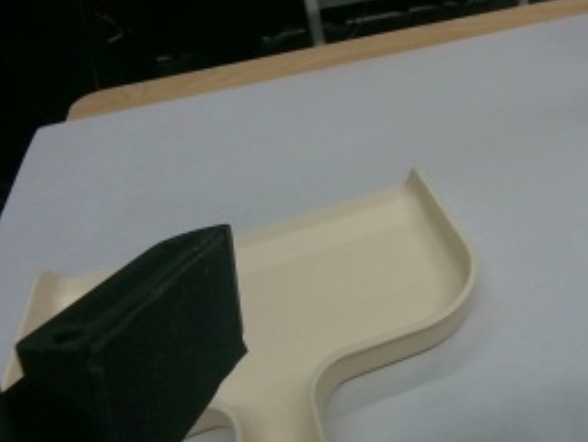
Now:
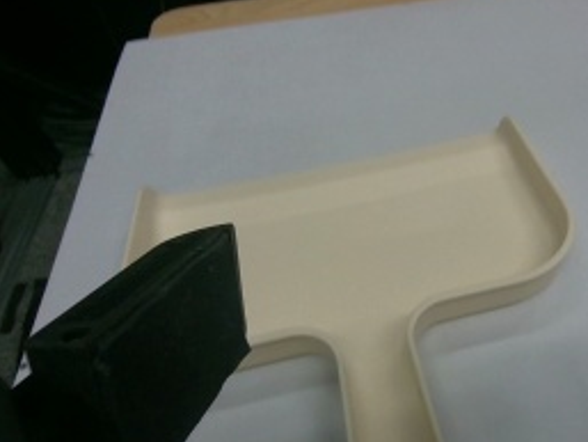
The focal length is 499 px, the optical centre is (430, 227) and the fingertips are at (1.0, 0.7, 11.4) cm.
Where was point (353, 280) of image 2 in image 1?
[258, 345]
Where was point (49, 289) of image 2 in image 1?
out of view
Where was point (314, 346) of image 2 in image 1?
[217, 419]
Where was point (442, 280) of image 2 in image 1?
[350, 335]
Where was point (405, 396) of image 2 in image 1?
out of view
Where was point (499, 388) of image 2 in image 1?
[409, 440]
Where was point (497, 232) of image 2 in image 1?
[406, 280]
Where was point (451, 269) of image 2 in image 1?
[360, 322]
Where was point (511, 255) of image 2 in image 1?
[419, 301]
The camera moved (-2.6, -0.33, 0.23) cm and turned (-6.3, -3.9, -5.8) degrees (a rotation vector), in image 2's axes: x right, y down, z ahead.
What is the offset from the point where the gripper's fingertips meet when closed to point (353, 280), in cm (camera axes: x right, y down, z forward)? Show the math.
Match in image 1: (258, 345)
Lens distortion: small
Corrected for the turn = (258, 345) rotated by (6.3, 3.9, 5.8) degrees = (290, 271)
Disparity in x = 290 - 353 = -63 px
Pixels from centre = 290 - 430 = -140 px
Depth = (focal length * move right - pixels from centre * move ahead) / disparity = (499 * (-2.6) - (-140) * 0.23) / (-63) = (-1297.4 - (-32.2)) / (-63) = -1265.2 / (-63) = 20.1 cm
Right of the camera = (x - centre x) * depth / focal length = (353 - 430) * 20.1 / 499 = -3.1 cm
Down from the camera = (y - centre y) * depth / focal length = (280 - 227) * 20.1 / 499 = 2.1 cm
Offset = (right, down, depth) - fingertips = (-3.1, 2.1, 20.1) - (1.0, 0.7, 11.4) = (-4.1, 1.4, 8.7) cm
Between the fingers? no
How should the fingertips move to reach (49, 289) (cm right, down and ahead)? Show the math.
Match in image 1: out of view, so can't triangulate
Depth by eye: about 20.8 cm
Right of the camera: about -16.1 cm
Down from the camera: about 2.6 cm
Offset = (right, down, depth) - fingertips = (-16.1, 2.6, 20.8) - (1.0, 0.7, 11.4) = (-17.1, 1.9, 9.4) cm
Between the fingers? no
